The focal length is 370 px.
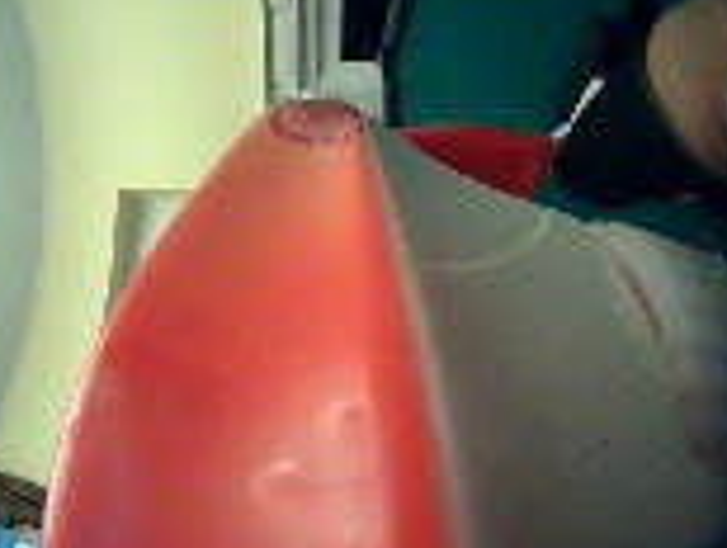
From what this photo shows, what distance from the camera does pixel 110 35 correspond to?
7.218 feet

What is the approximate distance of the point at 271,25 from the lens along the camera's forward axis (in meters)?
2.406

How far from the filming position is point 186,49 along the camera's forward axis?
7.967 ft

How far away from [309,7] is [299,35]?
0.243 metres

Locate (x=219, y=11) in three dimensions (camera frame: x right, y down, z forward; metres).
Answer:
(-0.919, -2.062, 2.327)

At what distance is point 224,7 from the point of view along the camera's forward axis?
2.316 metres

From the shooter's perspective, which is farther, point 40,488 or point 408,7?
point 40,488

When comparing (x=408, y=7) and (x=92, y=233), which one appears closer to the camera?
(x=408, y=7)

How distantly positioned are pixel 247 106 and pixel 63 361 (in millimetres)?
2775

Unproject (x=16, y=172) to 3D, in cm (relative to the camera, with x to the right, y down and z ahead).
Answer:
(-302.6, -105.2, 225.5)

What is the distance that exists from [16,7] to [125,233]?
251.3cm

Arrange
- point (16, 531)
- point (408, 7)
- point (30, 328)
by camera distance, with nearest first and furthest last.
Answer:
point (408, 7), point (16, 531), point (30, 328)

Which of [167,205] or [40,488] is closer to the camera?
[40,488]

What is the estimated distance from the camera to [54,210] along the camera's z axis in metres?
2.740

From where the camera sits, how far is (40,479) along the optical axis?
181.7cm

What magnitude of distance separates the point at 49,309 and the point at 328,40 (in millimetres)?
3470

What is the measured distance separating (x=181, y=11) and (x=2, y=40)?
1726 millimetres

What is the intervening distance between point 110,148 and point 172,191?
70.9 centimetres

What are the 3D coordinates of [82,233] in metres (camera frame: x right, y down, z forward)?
(-2.689, -0.460, 2.863)

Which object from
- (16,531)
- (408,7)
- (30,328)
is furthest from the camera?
(30,328)

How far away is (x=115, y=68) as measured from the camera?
2349 mm

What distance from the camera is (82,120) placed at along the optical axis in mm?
2478

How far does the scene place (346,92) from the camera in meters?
2.797
